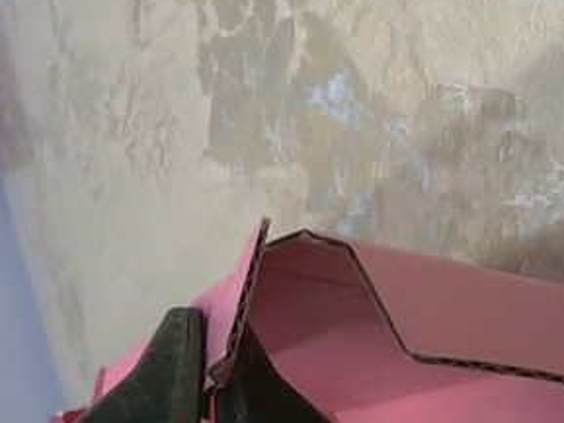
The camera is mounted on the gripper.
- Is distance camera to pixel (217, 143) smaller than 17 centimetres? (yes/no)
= No
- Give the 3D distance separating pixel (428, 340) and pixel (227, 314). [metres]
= 0.034
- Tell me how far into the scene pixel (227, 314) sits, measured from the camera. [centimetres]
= 11.6
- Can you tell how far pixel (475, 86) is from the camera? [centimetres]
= 17.0
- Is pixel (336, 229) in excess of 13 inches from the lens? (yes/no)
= No
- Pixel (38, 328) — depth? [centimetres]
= 74.9
